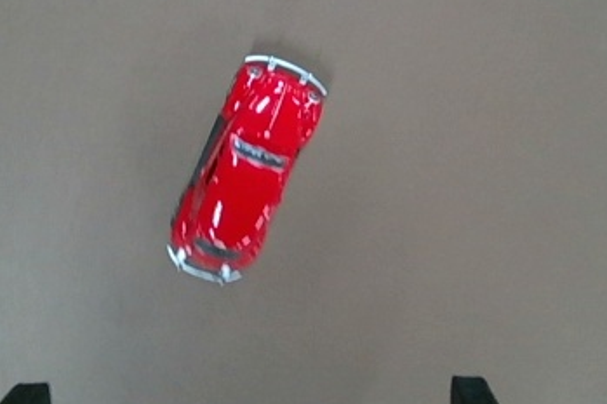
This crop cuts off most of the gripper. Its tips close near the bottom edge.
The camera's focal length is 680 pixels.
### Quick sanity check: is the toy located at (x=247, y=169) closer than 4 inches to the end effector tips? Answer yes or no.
No

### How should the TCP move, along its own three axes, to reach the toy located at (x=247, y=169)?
0.5 inches to the left, then 1.3 inches up, then 6.2 inches forward

